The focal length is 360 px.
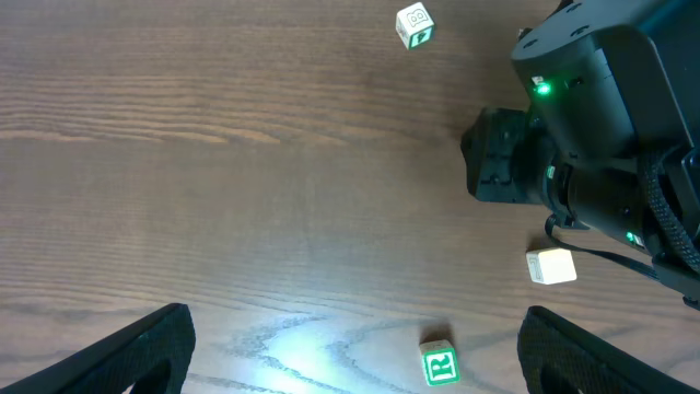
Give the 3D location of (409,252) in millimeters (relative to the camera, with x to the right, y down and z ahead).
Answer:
(58, 57, 367)

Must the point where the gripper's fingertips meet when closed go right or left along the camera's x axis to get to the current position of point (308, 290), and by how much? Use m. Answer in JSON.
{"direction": "left", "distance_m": 0.044}

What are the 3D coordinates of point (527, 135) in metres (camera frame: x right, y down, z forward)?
(0.120, -0.043, 0.243)

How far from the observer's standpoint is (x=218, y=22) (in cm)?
42.1

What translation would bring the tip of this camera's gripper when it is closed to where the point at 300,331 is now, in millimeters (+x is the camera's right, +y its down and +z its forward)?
(-53, 103, 267)

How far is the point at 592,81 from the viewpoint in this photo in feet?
0.45

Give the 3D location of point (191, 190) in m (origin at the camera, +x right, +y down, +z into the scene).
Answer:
(-0.178, -0.007, 0.391)

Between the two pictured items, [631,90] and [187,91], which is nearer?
[631,90]

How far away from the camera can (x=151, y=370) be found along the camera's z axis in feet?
0.26

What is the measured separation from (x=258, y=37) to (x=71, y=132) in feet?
0.81

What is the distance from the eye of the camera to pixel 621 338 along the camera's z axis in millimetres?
342

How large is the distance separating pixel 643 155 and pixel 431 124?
252mm

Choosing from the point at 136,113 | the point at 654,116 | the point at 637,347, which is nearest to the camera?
the point at 654,116

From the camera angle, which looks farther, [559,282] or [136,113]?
[136,113]

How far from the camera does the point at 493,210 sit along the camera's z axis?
36.8 cm

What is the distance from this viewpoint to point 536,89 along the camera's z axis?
0.15m

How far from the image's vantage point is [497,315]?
1.157ft

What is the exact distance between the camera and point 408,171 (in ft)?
1.25

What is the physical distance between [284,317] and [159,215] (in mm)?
179

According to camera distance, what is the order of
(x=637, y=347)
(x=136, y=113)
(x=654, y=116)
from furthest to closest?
(x=136, y=113) → (x=637, y=347) → (x=654, y=116)

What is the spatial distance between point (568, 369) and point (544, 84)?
0.12 metres

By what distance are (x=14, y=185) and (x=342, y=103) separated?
1.277 feet

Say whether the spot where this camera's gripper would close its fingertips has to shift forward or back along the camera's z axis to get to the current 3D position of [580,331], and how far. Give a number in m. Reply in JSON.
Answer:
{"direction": "back", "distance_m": 0.018}

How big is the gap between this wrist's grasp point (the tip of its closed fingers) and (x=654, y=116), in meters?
0.13

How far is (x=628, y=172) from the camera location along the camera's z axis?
0.529ft

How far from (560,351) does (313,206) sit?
31.7 centimetres

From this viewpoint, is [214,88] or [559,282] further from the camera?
[214,88]
